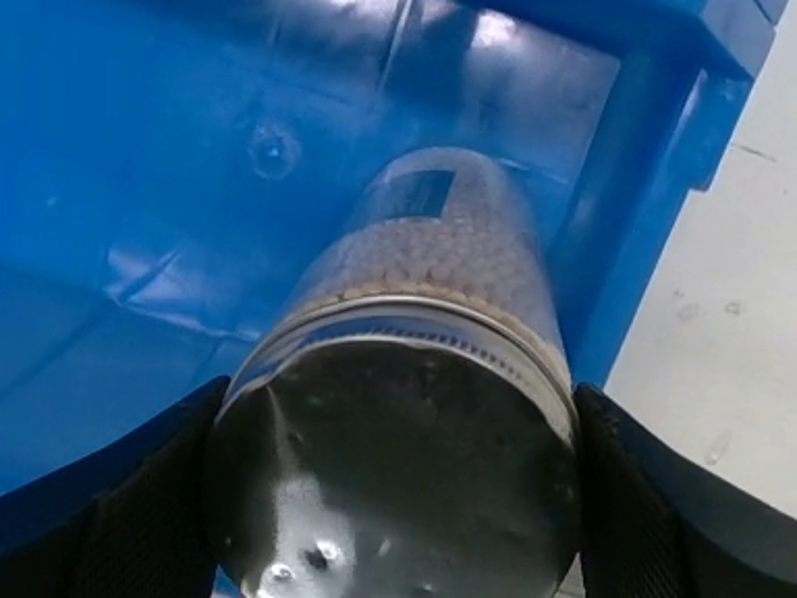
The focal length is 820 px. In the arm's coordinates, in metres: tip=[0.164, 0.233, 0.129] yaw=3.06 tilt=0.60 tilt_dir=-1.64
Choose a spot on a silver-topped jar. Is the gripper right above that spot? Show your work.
Silver-topped jar: pixel (393, 484)
Going straight down, the gripper lands at: (403, 401)
Error right in the image: about 0.001 m
Error up in the image: about 0.003 m
Image right, in the arm's axes = (cos(yaw), sin(yaw)) = (cos(3.06), sin(3.06)) = (-0.997, 0.082)
Image up, in the arm's axes = (-sin(yaw), cos(yaw)) = (-0.082, -0.997)
Move = error right * image right + error up * image up = 0.001 * (-0.997, 0.082) + 0.003 * (-0.082, -0.997) = (-0.001, -0.003) m
Target = tip + move = (0.164, 0.233) + (-0.001, -0.003) = (0.163, 0.230) m
Length of the move = sqrt((-0.001)^2 + (-0.003)^2) = 0.003 m
Lined up (within 0.02 m)? 0.003 < 0.02, so yes
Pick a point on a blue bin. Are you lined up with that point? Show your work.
Blue bin: pixel (108, 48)
Going straight down, the gripper lands at: (403, 401)
Error right in the image: about -0.094 m
Error up in the image: about 0.065 m
Image right, in the arm's axes = (cos(yaw), sin(yaw)) = (cos(3.06), sin(3.06)) = (-0.997, 0.082)
Image up, in the arm's axes = (-sin(yaw), cos(yaw)) = (-0.082, -0.997)
Move = error right * image right + error up * image up = -0.094 * (-0.997, 0.082) + 0.065 * (-0.082, -0.997) = (0.088, -0.073) m
Target = tip + move = (0.164, 0.233) + (0.088, -0.073) = (0.252, 0.160) m
Length of the move = sqrt(0.088^2 + (-0.073)^2) = 0.114 m
Lined up (within 0.02 m)? 0.114 >= 0.02, so no
